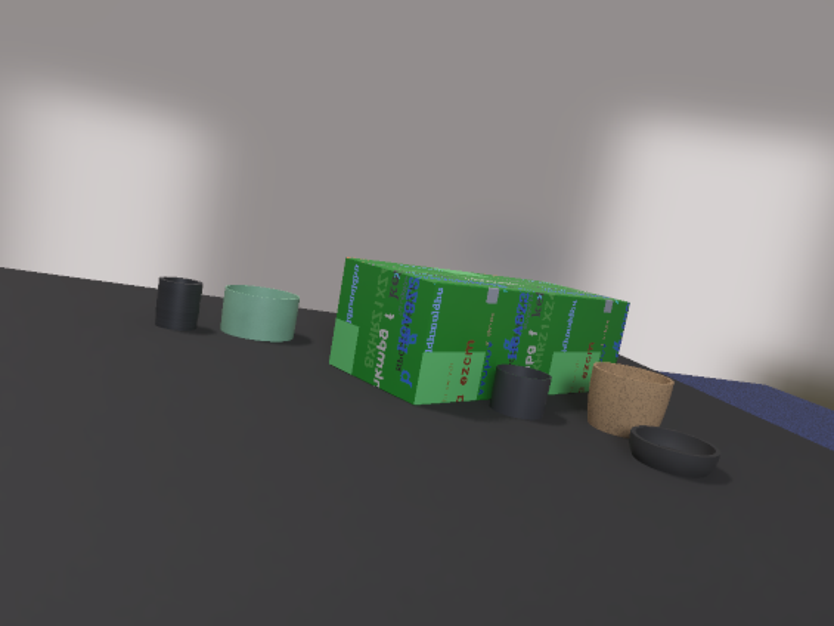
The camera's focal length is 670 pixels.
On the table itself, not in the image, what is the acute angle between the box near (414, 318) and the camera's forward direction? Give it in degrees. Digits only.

48

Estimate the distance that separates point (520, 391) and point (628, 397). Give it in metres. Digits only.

0.075

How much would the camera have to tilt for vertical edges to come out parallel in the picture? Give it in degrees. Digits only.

8

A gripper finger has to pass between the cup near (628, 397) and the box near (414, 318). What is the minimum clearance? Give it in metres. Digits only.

0.050

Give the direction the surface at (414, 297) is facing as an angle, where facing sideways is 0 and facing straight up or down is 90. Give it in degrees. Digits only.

0

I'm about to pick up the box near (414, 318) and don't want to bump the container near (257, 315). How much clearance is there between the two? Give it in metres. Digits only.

0.072

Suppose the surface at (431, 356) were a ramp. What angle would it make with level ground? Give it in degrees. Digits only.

90

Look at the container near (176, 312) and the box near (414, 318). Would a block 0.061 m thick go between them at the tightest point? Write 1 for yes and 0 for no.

1

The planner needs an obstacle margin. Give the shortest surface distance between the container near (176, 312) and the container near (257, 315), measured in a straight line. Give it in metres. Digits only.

0.018

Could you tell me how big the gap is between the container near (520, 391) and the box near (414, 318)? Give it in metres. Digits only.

0.006

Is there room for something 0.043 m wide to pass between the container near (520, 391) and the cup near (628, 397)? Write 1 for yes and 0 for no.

0

